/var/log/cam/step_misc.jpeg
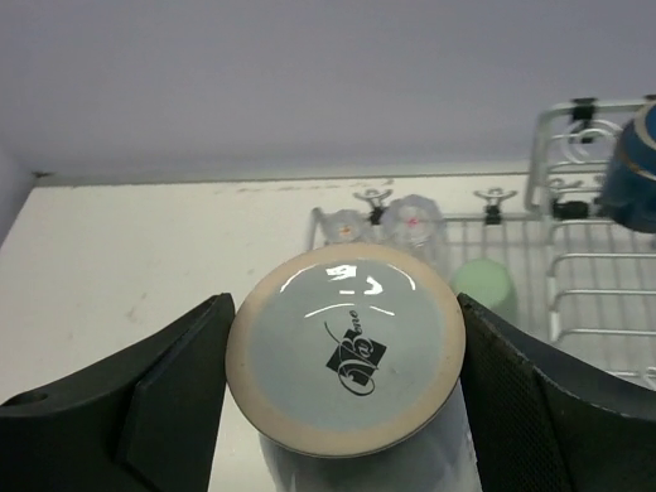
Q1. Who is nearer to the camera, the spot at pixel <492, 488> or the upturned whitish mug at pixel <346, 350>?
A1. the spot at pixel <492, 488>

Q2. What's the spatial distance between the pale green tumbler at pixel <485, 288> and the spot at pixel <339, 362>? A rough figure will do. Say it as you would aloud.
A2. thirty-five centimetres

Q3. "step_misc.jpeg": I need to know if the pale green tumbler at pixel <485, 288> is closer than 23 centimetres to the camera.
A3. no

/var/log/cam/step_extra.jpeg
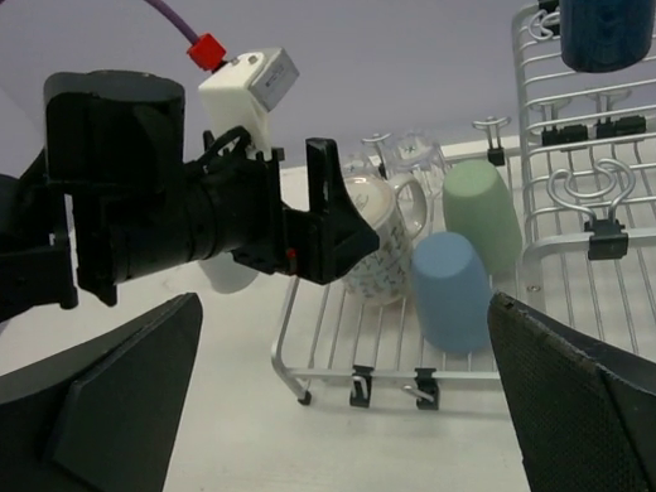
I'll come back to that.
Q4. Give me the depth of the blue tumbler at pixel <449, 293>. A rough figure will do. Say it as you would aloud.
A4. forty-two centimetres

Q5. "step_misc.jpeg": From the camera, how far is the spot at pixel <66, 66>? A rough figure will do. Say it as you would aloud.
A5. sixty-nine centimetres

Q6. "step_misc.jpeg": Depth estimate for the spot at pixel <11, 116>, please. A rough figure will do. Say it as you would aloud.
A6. eighty-one centimetres

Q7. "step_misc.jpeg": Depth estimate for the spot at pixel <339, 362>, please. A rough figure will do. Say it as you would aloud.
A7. fourteen centimetres

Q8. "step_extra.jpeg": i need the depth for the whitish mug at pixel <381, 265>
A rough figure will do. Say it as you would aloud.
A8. forty-nine centimetres

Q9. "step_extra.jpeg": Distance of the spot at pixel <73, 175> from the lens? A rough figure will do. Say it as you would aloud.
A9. twenty-six centimetres

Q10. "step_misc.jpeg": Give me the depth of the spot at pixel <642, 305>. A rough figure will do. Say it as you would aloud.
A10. fifty-six centimetres

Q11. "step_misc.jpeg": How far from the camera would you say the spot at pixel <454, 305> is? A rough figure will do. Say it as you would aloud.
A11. thirteen centimetres

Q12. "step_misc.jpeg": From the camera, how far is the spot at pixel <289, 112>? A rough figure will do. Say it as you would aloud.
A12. seventy-one centimetres

